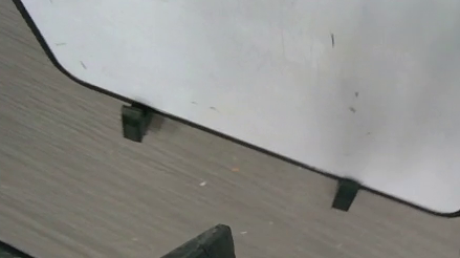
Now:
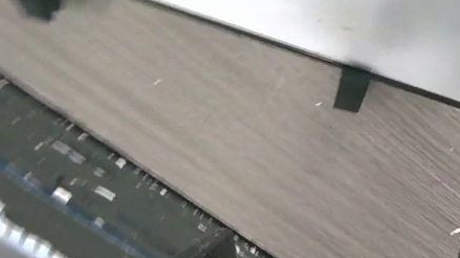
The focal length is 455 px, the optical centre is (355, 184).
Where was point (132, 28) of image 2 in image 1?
[116, 206]
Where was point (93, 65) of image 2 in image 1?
[91, 235]
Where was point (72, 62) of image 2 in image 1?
[77, 236]
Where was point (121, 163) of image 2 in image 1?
out of view
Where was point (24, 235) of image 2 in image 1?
out of view
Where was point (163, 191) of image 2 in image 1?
out of view
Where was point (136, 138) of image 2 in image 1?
out of view
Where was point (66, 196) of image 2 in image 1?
out of view
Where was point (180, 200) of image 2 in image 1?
out of view
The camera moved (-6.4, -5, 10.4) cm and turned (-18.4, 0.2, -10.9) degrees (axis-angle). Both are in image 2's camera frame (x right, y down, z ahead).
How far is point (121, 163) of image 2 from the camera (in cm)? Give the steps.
Same point in image 1: out of view, so can't triangulate
Depth by eye ≈ 28.5 cm
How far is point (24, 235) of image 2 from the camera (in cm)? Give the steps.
Same point in image 1: out of view, so can't triangulate
Depth by eye ≈ 32.7 cm
